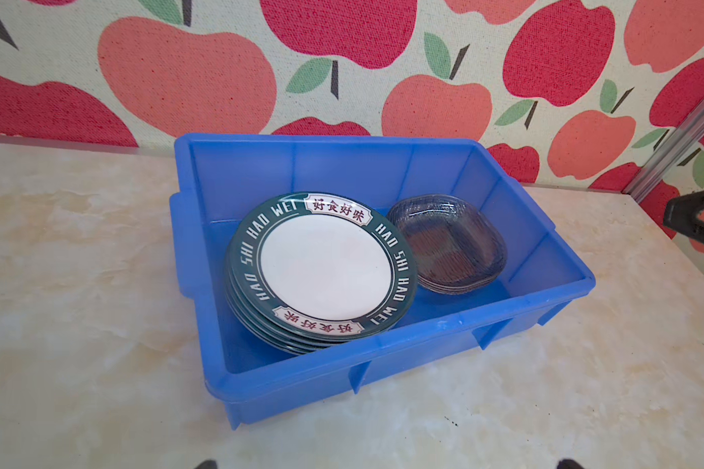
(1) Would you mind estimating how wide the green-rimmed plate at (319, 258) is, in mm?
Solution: Something like 180 mm.
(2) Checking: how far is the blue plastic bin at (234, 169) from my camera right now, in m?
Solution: Roughly 0.345 m from the viewpoint.
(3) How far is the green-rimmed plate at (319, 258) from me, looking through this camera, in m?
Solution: Depth: 0.366 m.
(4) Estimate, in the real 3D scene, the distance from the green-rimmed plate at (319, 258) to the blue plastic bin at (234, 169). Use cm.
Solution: The distance is about 11.8 cm.
